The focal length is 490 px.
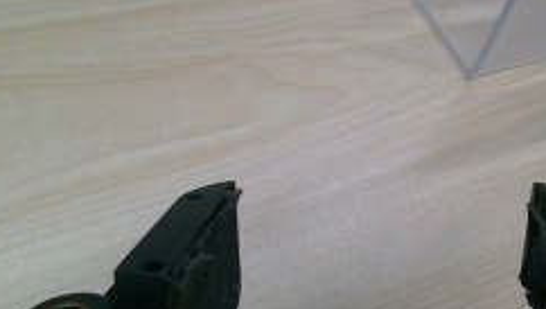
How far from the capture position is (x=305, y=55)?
0.595ft

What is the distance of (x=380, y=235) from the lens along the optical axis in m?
0.141

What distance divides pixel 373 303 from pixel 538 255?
5.2 cm

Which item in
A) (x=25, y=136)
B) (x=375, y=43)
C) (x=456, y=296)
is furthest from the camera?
(x=375, y=43)

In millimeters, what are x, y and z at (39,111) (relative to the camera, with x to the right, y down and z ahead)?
(-71, -13, 164)

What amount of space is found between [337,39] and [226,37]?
41 millimetres

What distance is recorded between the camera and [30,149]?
6.15 inches

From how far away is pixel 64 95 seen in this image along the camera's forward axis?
16.8cm

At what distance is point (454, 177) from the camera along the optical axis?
0.502 feet

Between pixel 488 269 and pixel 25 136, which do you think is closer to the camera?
pixel 488 269

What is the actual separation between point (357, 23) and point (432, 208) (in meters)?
0.083

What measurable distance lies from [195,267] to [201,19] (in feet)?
0.436

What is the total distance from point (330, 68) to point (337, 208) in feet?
0.187

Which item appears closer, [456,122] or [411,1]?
[456,122]

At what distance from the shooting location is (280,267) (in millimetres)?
135

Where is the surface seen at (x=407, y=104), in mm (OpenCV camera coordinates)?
(47, -17, 170)

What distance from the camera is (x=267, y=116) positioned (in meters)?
0.165

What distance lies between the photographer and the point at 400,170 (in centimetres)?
15.4

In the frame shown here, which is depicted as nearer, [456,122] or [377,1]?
[456,122]

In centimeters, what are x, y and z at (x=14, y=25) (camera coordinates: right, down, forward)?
(-8.7, -4.3, 18.5)

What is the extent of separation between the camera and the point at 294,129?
16.2cm

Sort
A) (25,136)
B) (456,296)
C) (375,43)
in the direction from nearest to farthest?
(456,296) < (25,136) < (375,43)

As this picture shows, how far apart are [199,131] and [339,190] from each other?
0.158ft
